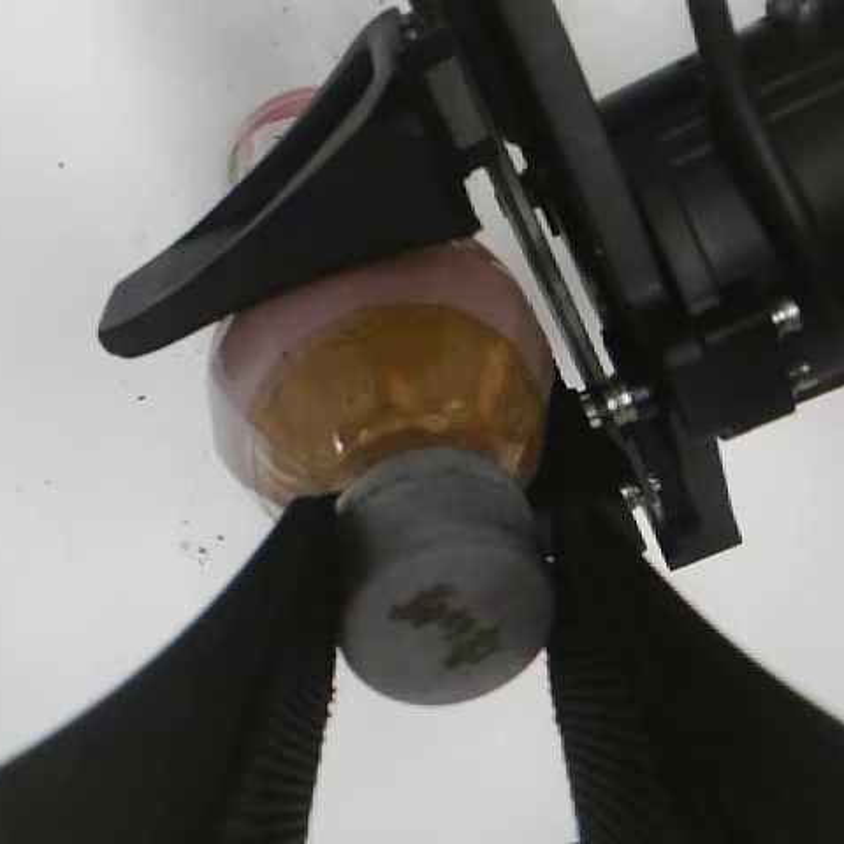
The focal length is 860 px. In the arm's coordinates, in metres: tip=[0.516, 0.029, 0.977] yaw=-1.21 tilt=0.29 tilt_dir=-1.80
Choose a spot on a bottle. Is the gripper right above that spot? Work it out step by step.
Bottle: at (375, 378)
Spot straight below the gripper: (447, 569)
Error right in the picture ≈ -0.004 m
Error up in the picture ≈ 0.017 m
Picture right, in the arm's axes = (cos(yaw), sin(yaw)) = (cos(-1.21), sin(-1.21)) = (0.353, -0.936)
Picture up, in the arm's axes = (-sin(yaw), cos(yaw)) = (0.936, 0.353)
Move = error right * picture right + error up * picture up = -0.004 * (0.353, -0.936) + 0.017 * (0.936, 0.353) = (0.015, 0.010) m
Goal = tip + move = (0.516, 0.029) + (0.015, 0.010) = (0.531, 0.039) m
Length of the move = sqrt(0.015^2 + 0.010^2) = 0.018 m
Lined up (within 0.02 m)? 0.018 < 0.02, so yes
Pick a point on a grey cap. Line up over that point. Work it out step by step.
Grey cap: at (442, 589)
Spot straight below the gripper: (447, 569)
Error right in the picture ≈ -0.004 m
Error up in the picture ≈ 0.012 m (as if seen from straight overhead; perspective puts the point's pixel below the landing spot)
Picture right, in the arm's axes = (cos(yaw), sin(yaw)) = (cos(-1.21), sin(-1.21)) = (0.353, -0.936)
Picture up, in the arm's axes = (-sin(yaw), cos(yaw)) = (0.936, 0.353)
Move = error right * picture right + error up * picture up = -0.004 * (0.353, -0.936) + 0.012 * (0.936, 0.353) = (0.010, 0.008) m
Goal = tip + move = (0.516, 0.029) + (0.010, 0.008) = (0.526, 0.037) m
Length of the move = sqrt(0.010^2 + 0.008^2) = 0.013 m
Lined up before the move (within 0.02 m)? 0.013 < 0.02, so yes
